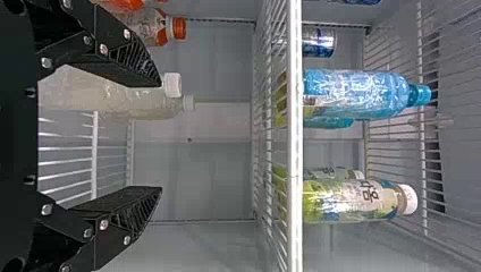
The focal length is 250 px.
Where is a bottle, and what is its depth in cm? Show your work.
Pixel: (351, 201)
Edges: (360, 179), (360, 221)
Size in the image = 221 - 179 = 42 px
True size: about 5.3 cm
Depth = focal length * true size / size in the image = 250 * 5.3 / 42 = 31.5 cm
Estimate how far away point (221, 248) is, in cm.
41.3
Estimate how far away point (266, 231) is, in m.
0.453
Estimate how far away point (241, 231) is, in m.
0.493
